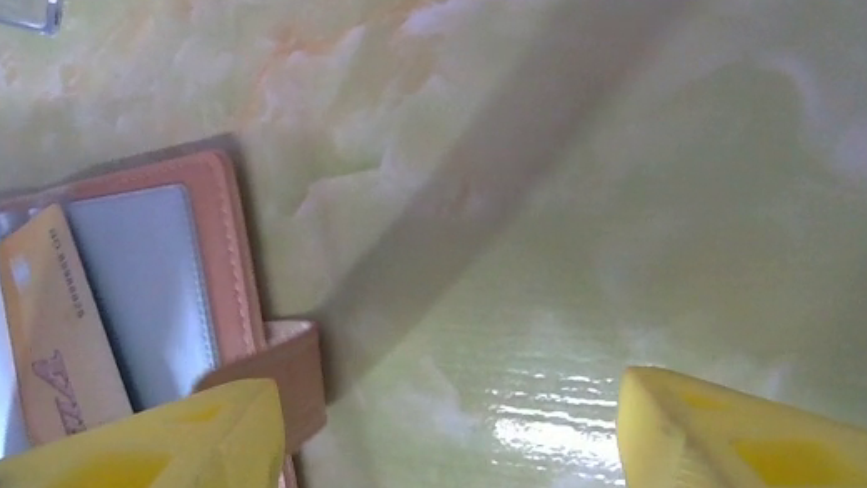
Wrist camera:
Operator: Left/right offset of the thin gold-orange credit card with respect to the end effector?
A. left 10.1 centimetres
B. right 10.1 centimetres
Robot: A
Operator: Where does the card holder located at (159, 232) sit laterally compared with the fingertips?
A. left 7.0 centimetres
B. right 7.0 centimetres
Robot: A
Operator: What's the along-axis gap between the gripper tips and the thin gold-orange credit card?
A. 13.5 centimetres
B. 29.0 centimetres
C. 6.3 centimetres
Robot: C
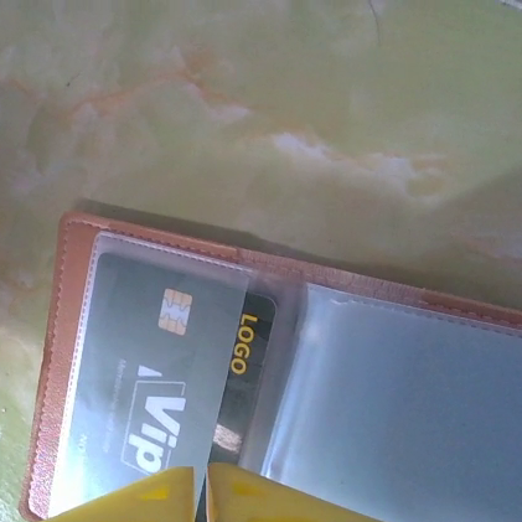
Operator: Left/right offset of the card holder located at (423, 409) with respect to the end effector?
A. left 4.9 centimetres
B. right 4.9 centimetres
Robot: B
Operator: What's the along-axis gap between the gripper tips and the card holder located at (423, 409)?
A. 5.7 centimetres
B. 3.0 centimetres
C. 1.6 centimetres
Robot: C
